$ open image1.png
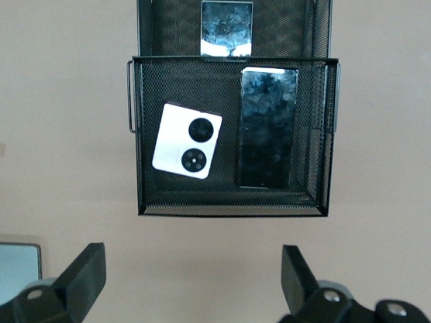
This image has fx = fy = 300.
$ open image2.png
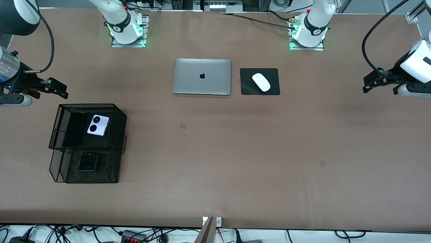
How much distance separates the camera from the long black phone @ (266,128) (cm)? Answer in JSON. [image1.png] {"answer_cm": 38.4}
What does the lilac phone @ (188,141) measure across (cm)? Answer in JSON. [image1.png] {"answer_cm": 7.4}
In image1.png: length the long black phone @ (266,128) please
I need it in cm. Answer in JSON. {"answer_cm": 15.7}
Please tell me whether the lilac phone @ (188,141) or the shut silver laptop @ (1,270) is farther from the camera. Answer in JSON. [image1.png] {"answer": "shut silver laptop"}
